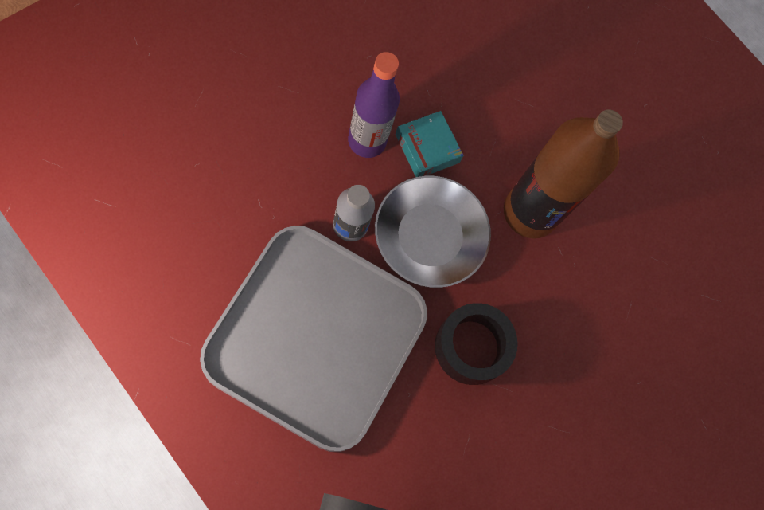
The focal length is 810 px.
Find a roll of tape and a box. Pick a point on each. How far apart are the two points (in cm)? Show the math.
Roll of tape: pixel (497, 329), depth ≈ 115.3 cm
Box: pixel (429, 144), depth ≈ 122.4 cm
Offset across the image ≈ 28.8 cm
Depth offset = 122.4 - 115.3 = 7.1 cm
Total distance = sqrt(offset across the image^2 + depth offset^2) = sqrt(28.8^2 + 7.1^2) = 29.7 cm
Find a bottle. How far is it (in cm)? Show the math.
Position in the image: (353, 213)
Edges: (337, 207), (371, 218)
Size in the image = sqrt((371 - 337)^2 + (218 - 207)^2) = 36 px
Real size ≈ 4.9 cm
Depth = focal length * real size / size in the image = 810 * 4.9 / 36 = 110.3 cm
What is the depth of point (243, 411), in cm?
110.6
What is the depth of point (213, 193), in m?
1.191
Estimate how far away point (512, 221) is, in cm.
121.7
